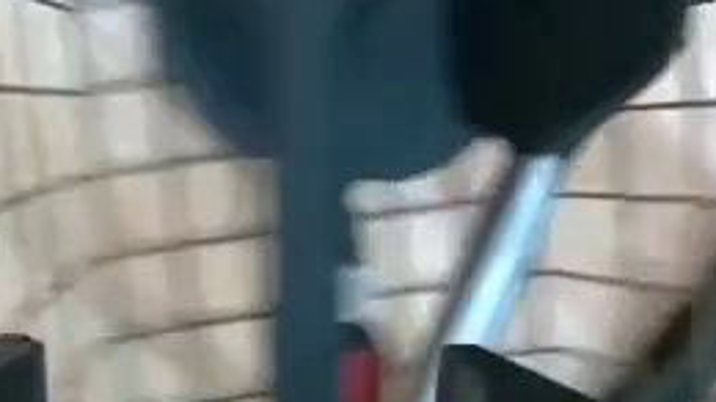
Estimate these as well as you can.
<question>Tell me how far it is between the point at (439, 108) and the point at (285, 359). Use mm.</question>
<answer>126 mm.</answer>
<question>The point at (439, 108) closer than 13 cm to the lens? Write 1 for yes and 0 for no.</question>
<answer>0</answer>
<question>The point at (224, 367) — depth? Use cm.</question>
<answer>31.4 cm.</answer>
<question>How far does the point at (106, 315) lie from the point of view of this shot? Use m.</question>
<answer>0.300 m.</answer>
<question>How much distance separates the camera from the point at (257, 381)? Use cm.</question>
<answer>31.8 cm.</answer>
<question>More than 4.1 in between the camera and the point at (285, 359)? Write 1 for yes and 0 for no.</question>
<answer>1</answer>
